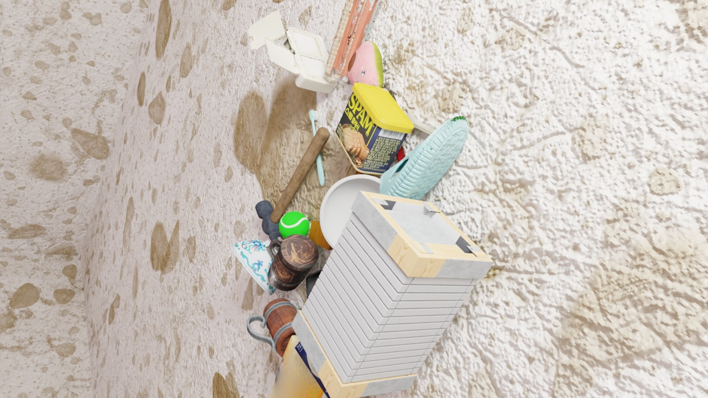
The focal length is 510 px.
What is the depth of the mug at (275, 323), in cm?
106.0
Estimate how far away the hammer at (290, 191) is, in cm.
113.0
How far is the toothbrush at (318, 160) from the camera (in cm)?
110.3
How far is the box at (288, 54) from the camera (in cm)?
104.5
